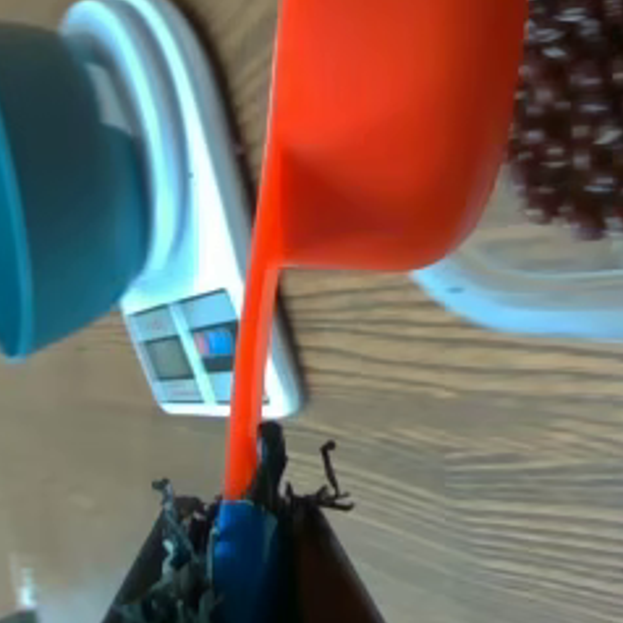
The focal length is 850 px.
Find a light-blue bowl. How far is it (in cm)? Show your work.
Location: (43, 174)
Opposite edges: (7, 24), (77, 328)
Apparent span = sqrt((77 - 7)^2 + (328 - 24)^2) = 312 px
Physical span: about 13.7 cm
Distance from the camera = focal length * physical span / apparent span = 850 * 13.7 / 312 = 37.3 cm
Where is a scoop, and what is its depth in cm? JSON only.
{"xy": [401, 14], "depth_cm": 10.3}
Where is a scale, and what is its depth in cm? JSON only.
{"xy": [129, 32], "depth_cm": 38.3}
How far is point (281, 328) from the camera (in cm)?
38.1
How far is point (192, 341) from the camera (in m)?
0.428
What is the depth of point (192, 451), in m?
0.509
